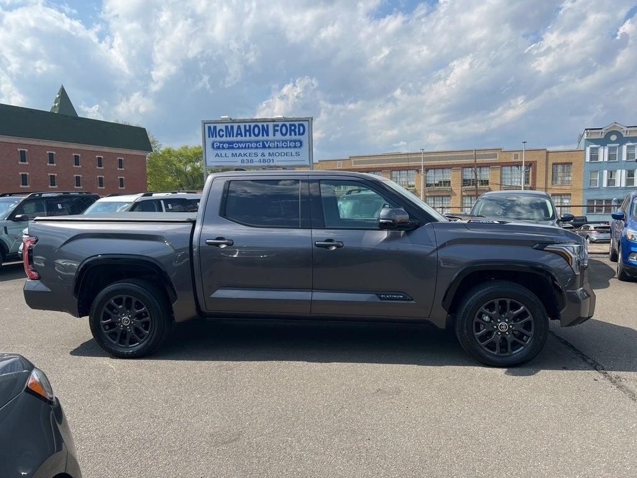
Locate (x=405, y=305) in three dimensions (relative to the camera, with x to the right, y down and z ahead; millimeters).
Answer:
(841, 643, 4430)

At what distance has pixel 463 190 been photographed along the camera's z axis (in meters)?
59.2

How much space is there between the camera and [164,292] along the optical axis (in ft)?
16.1

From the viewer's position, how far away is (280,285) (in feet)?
15.0

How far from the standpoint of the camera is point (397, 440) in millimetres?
3100

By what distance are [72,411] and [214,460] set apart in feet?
4.68

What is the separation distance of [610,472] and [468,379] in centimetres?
145

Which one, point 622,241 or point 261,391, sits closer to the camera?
point 261,391

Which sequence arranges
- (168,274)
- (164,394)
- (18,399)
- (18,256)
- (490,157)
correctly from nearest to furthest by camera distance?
1. (18,399)
2. (164,394)
3. (168,274)
4. (18,256)
5. (490,157)

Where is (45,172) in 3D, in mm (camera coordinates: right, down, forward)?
(-37727, -9142, 63562)

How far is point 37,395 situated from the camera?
1893 mm

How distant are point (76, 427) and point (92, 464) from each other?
0.57m

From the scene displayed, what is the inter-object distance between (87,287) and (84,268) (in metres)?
0.28

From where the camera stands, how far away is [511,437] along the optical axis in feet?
10.3

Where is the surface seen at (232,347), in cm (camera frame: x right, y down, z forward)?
(-95, 120, 509)

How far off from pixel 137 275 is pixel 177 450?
2.44 metres

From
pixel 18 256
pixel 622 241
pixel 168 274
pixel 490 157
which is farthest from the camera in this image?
pixel 490 157

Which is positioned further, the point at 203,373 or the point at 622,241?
the point at 622,241

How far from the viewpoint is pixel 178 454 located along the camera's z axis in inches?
118

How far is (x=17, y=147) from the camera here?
2363 inches

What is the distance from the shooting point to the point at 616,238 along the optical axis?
9.91 meters

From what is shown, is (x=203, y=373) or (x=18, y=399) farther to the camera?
(x=203, y=373)

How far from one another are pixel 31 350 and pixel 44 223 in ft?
4.64
